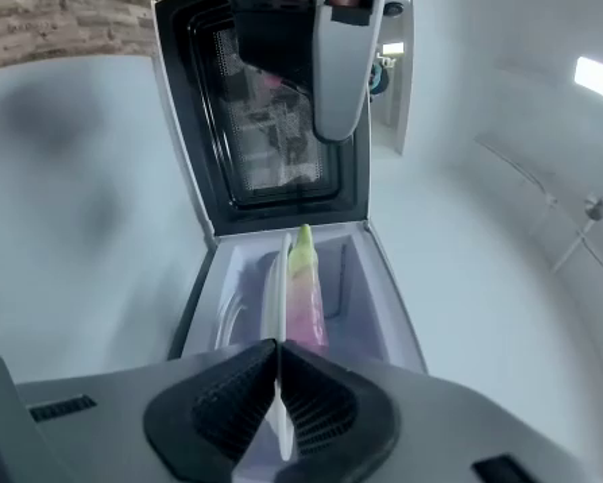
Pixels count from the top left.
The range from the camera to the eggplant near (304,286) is 15.9 cm.
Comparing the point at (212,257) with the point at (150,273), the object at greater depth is the point at (212,257).
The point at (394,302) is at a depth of 20.8 cm.
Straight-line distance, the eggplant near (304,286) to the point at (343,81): 14.2 cm.
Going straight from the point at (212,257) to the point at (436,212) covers 209.7 cm.
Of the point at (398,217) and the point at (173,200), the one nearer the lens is the point at (173,200).
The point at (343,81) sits 9.7 cm from the camera.
